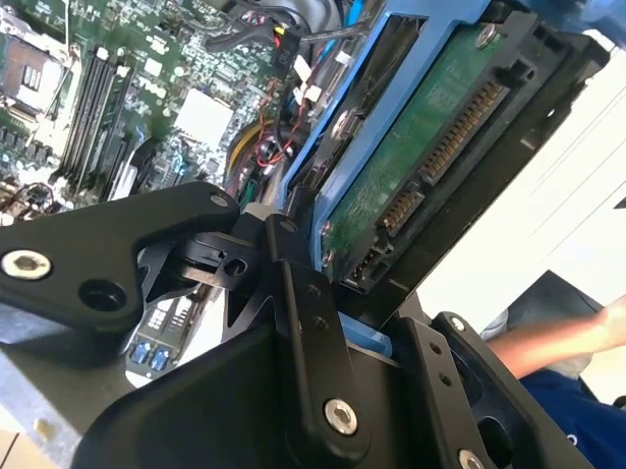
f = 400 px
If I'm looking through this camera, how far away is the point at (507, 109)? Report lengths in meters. I'd say 0.082 meters.
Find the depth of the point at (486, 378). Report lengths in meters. Around 0.104 meters.
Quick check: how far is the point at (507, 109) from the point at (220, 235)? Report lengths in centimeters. Just about 7.4 centimeters.
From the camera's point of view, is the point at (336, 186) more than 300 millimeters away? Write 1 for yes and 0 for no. 0
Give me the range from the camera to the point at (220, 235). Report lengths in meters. The point at (220, 235) sits about 0.107 meters away.
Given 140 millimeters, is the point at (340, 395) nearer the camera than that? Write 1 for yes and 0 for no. 1
